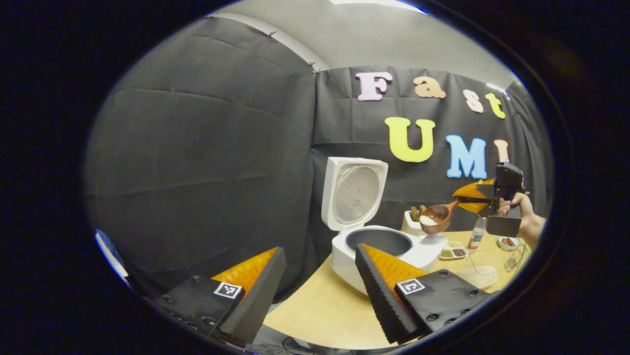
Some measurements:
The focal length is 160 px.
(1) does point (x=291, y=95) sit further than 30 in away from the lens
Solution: yep
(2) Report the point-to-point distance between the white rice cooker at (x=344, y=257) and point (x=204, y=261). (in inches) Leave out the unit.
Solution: 24.9
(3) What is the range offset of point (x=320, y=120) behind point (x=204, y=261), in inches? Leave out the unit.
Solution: 25.6
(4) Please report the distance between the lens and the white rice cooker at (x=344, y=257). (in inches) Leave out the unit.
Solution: 15.3
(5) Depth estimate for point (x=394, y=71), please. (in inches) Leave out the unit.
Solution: 34.5
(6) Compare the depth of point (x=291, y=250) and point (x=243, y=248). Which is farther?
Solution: point (x=291, y=250)
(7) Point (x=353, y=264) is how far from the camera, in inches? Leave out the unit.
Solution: 14.1
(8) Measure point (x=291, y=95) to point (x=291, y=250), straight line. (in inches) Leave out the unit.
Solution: 47.9
